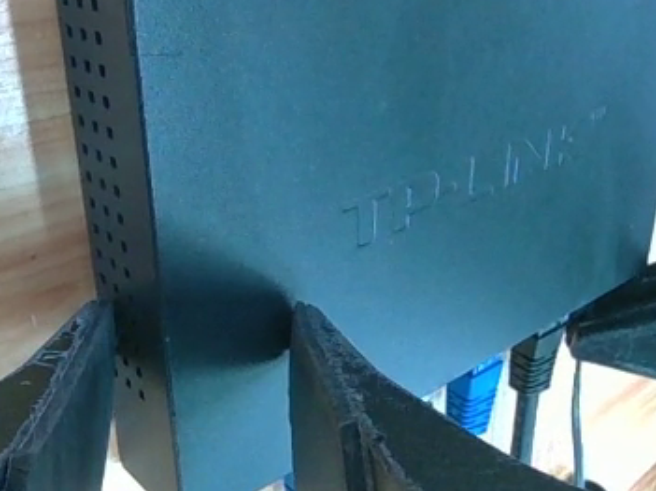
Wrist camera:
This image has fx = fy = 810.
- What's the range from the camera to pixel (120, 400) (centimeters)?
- It's roughly 15.2 cm from the lens.
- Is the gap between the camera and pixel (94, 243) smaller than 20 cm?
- yes
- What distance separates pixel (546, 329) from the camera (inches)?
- 9.1 in, roughly.
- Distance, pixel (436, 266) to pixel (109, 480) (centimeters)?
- Just about 8.2 cm.
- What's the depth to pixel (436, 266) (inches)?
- The camera is 6.8 in from pixel (436, 266).
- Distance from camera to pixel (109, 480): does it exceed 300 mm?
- no
